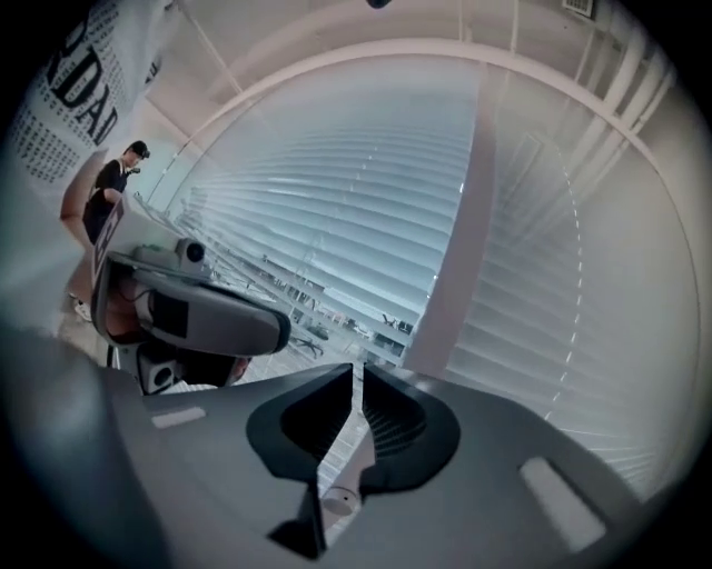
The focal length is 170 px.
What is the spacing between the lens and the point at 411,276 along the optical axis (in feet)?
0.623

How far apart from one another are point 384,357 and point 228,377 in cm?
14.9

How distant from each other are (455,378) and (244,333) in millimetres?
186

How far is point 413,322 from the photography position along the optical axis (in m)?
0.177

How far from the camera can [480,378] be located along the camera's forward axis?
13.5cm

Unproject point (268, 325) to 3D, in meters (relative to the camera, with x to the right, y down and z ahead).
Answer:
(-0.048, 0.024, 0.084)

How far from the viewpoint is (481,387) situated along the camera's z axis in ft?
0.433

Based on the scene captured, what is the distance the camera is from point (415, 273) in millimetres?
189

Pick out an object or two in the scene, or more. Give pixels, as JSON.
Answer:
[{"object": "white knob", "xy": [340, 498]}]

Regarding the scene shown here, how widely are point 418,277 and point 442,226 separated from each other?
7.4 centimetres

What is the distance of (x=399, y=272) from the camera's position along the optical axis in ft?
0.640

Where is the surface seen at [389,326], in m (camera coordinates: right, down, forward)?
(0.037, 0.050, 0.184)

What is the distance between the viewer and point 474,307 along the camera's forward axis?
154 millimetres

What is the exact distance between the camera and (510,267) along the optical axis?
0.149 m
